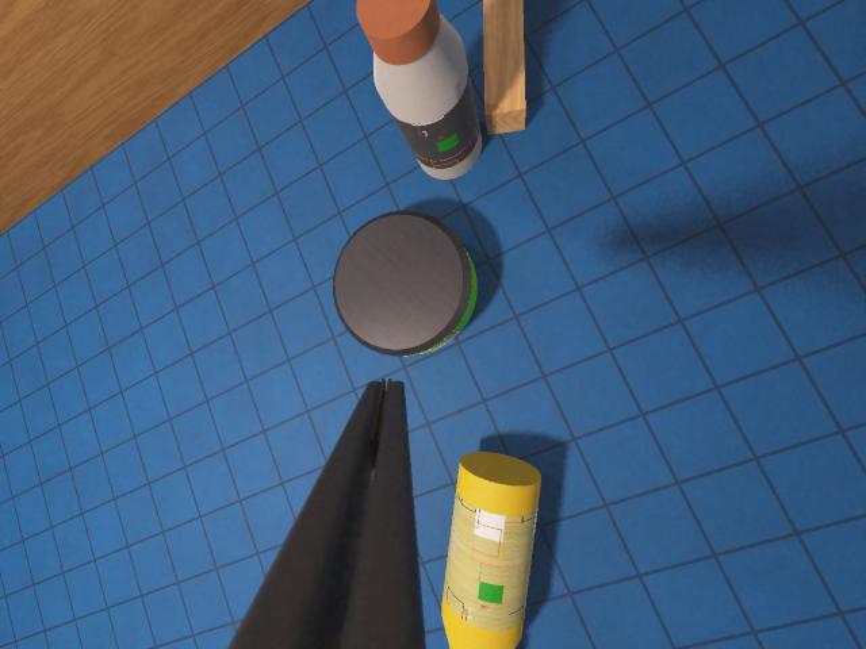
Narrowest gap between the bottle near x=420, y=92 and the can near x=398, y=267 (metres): 0.033
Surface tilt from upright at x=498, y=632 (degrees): 64
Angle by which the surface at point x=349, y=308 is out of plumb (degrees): 89
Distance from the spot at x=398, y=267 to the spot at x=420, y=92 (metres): 0.084
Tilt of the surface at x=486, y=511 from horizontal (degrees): 9
